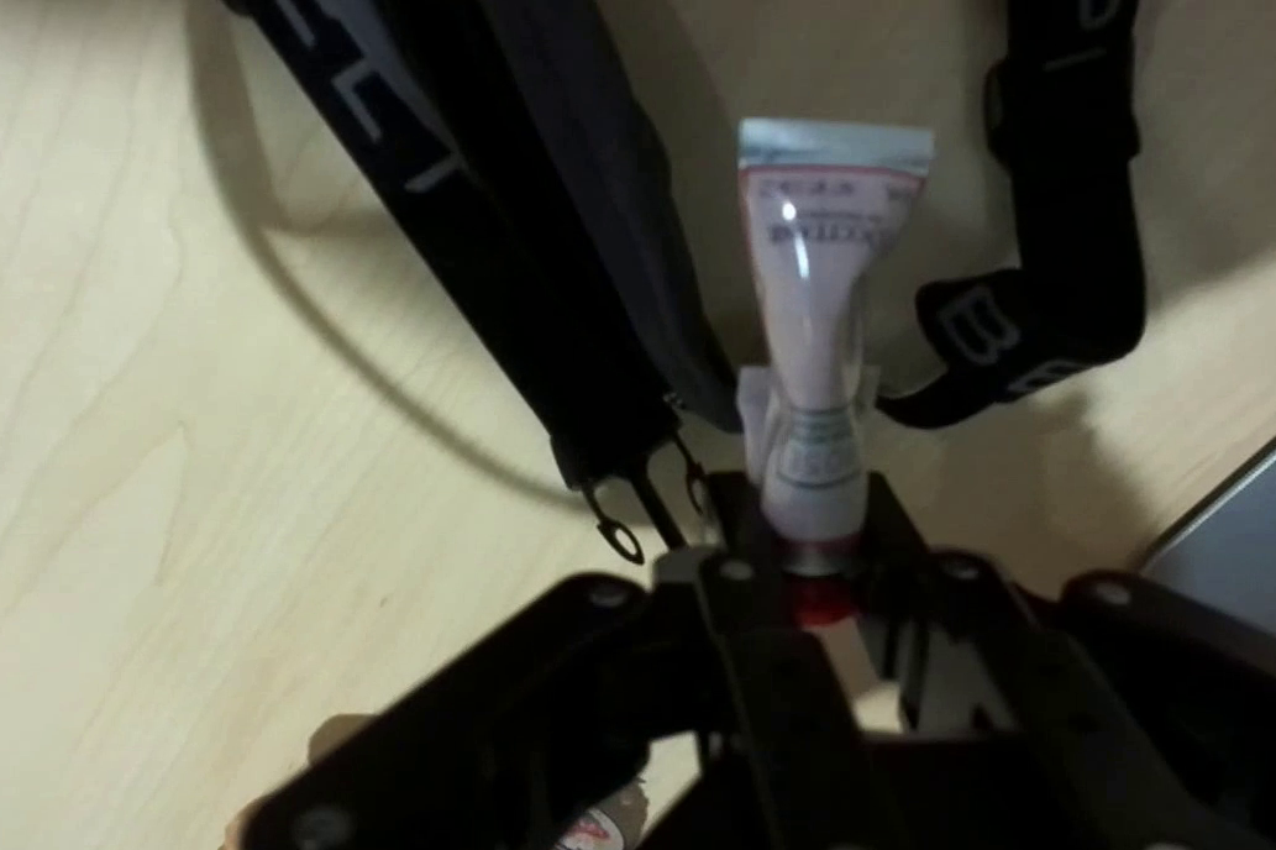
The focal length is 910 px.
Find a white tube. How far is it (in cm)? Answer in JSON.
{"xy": [833, 177], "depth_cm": 13.0}
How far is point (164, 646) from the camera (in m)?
0.270
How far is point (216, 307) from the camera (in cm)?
21.6
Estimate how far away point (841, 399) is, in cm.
14.2
